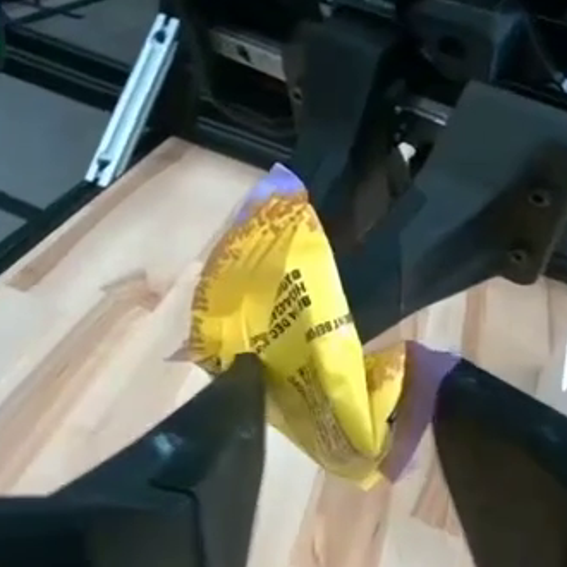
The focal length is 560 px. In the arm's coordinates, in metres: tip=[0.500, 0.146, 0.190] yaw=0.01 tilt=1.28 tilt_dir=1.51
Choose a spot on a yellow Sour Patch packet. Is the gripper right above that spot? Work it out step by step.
Yellow Sour Patch packet: pixel (270, 308)
Spot straight below the gripper: (361, 385)
Offset right in the image ≈ -0.021 m
Offset up in the image ≈ 0.003 m
Image right, in the arm's axes = (cos(yaw), sin(yaw)) = (cos(0.01), sin(0.01)) = (1.000, 0.010)
Image up, in the arm's axes = (-sin(yaw), cos(yaw)) = (-0.010, 1.000)
Move = offset right × image right + offset up × image up = -0.021 × (1.000, 0.010) + 0.003 × (-0.010, 1.000) = (-0.021, 0.003) m
Target = tip + move = (0.500, 0.146) + (-0.021, 0.003) = (0.479, 0.149) m
Length of the move = √((-0.021)² + 0.003²) = 0.021 m
Lined up (within 0.02 m)? 0.021 ≥ 0.02, so no
